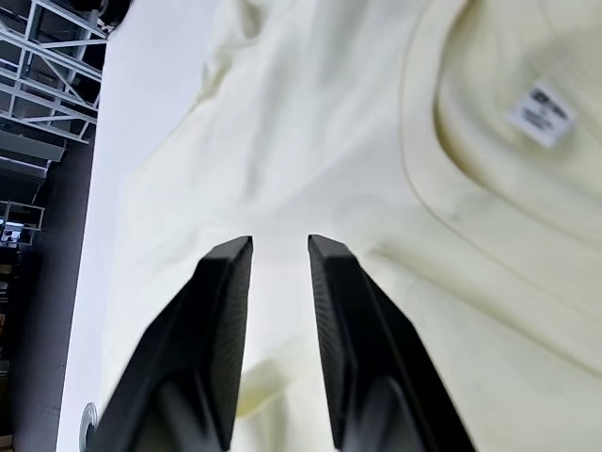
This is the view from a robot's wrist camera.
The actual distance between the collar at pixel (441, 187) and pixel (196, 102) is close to 11.2 inches.
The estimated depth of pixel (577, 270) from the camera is 3.8 inches.
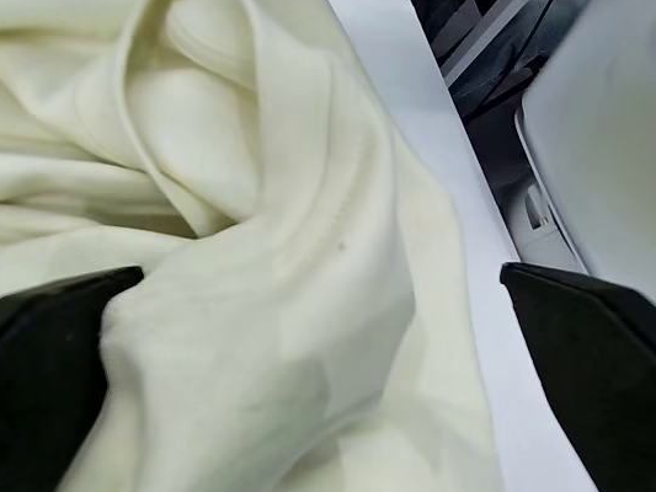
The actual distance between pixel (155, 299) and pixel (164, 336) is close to 0.3 inches.
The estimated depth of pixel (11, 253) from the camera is 3.7 inches.
